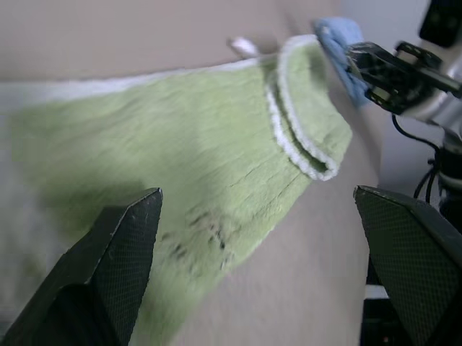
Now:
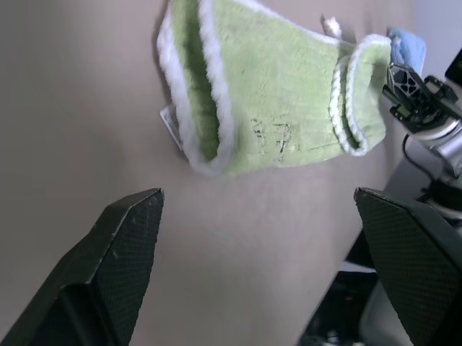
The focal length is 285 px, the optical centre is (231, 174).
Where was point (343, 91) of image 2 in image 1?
[284, 114]
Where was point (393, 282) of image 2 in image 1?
on the gripper
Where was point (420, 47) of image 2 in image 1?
[352, 28]
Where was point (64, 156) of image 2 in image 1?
out of view
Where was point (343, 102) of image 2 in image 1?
[288, 126]
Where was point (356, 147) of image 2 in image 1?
[324, 169]
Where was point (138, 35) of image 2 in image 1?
out of view
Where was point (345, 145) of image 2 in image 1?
[310, 173]
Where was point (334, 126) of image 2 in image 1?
[289, 156]
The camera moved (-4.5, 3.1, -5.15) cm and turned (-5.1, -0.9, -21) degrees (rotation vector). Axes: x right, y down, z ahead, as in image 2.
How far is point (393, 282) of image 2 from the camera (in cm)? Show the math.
Same point in image 1: it moves with the camera, so can't triangulate
Depth ≈ 8.0 cm
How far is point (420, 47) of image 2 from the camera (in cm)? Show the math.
Same point in image 1: (352, 28)
Lens distortion: small
With the camera's turn undone = (352, 28) rotated by (5.1, 0.9, 21) degrees = (414, 52)
Parallax in x = 414 − 420 = -6 px, too small to triangulate
Depth ≈ 52.0 cm
